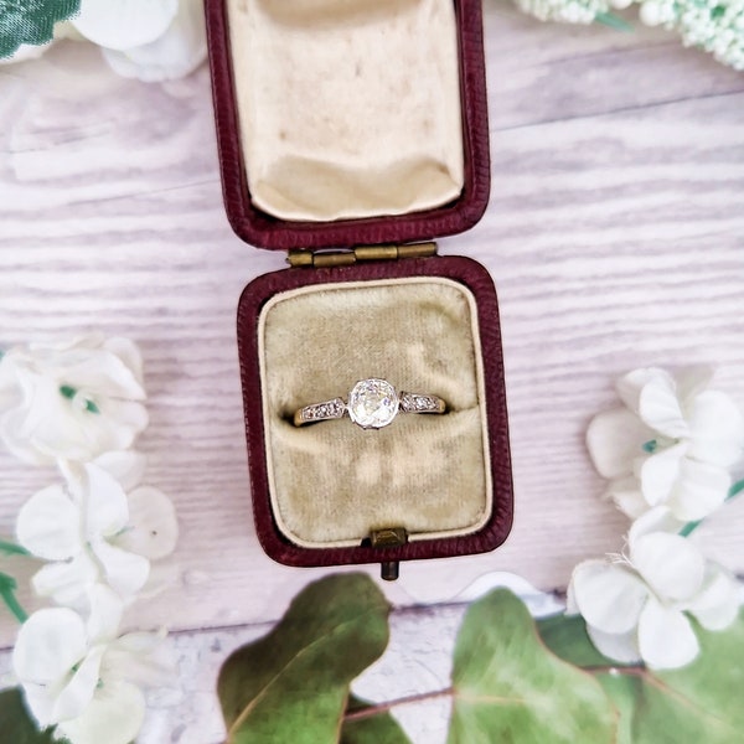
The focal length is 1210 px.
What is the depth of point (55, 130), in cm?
17.8
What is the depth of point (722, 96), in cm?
17.6
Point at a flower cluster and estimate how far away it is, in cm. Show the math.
Location: (665, 510)
Opposite edges: (647, 664), (682, 373)
Apparent span = √((682 - 647)² + (664 - 373)²) = 293 px
Actual span ≈ 4.1 cm
Depth = focal length · actual span / apparent span = 1210 · 4.1 / 293 = 16.9 cm
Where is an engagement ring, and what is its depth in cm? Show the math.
Location: (370, 406)
Opposite edges: (294, 414), (442, 399)
Apparent span = √((442 - 294)² + (414 - 399)²) = 149 px
Actual span ≈ 2.0 cm
Depth = focal length · actual span / apparent span = 1210 · 2.0 / 149 = 16.2 cm
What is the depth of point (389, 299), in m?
0.167
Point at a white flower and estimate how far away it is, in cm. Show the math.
Location: (652, 597)
Opposite edges: (568, 611), (734, 582)
Apparent span = √((734 - 568)² + (611 - 582)²) = 169 px
Actual span ≈ 2.4 cm
Depth = focal length · actual span / apparent span = 1210 · 2.4 / 169 = 17.2 cm
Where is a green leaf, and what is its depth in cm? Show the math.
Location: (520, 683)
Opposite edges: (458, 635), (613, 743)
Apparent span = √((613 - 458)² + (743 - 635)²) = 189 px
Actual span ≈ 2.8 cm
Depth = focal length · actual span / apparent span = 1210 · 2.8 / 189 = 17.9 cm
